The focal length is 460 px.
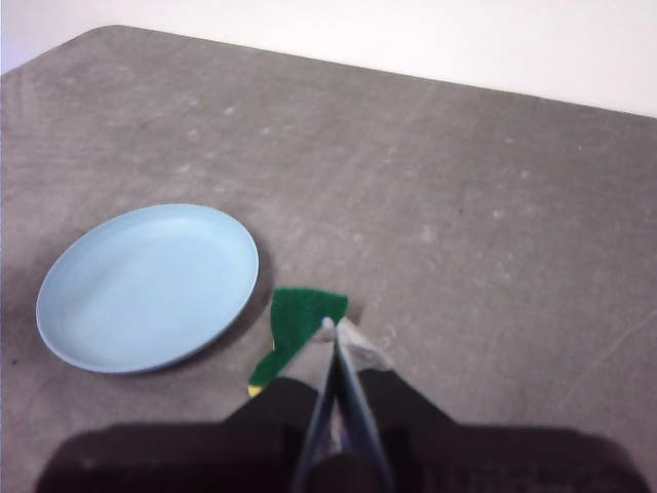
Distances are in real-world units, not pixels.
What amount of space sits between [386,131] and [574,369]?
386 mm

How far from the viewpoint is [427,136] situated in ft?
2.074

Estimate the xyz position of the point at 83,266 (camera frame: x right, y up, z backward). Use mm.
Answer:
(-256, -22, -471)

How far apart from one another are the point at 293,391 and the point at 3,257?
1.744 ft

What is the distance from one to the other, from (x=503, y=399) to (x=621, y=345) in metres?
0.122

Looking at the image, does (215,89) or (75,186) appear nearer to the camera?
(75,186)

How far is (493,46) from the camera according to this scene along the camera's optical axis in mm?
674

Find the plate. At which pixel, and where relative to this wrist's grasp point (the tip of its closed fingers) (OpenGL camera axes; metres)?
(150, 281), offset (-0.185, -0.011, -0.327)

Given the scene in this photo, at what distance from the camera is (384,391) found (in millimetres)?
90

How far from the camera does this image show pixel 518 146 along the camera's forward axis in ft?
1.997

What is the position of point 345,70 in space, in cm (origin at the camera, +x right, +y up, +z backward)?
(1.4, 29.1, -77.2)

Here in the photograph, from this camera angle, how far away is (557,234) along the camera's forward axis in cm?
49.4

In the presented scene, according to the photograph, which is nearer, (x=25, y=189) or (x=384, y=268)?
(x=384, y=268)

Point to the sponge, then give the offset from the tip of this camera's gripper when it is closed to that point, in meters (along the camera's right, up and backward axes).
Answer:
[299,324], offset (-0.031, -0.040, -0.251)

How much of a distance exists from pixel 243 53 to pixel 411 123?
0.362 meters

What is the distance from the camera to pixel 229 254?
0.477 metres

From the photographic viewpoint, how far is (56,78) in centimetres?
77.5

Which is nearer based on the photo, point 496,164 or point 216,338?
point 216,338

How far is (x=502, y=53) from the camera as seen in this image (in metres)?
0.675
